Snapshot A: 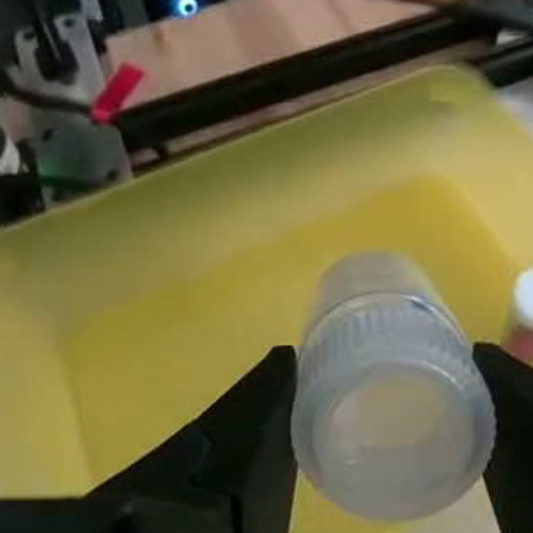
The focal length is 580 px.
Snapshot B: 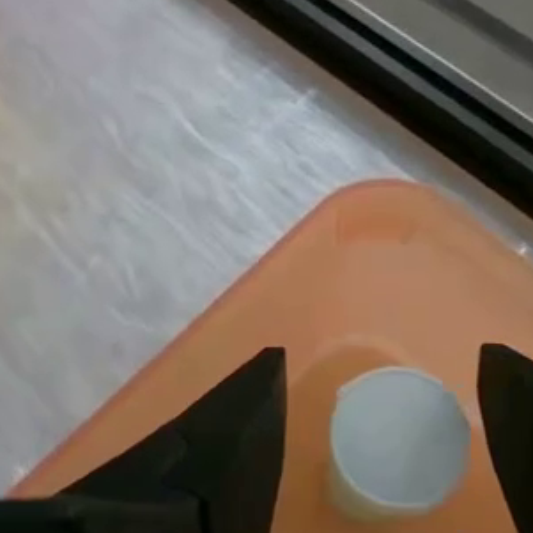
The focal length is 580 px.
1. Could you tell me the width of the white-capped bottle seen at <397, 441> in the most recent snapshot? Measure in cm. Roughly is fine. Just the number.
3
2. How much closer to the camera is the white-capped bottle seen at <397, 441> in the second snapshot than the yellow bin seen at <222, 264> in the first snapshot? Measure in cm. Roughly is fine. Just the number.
20
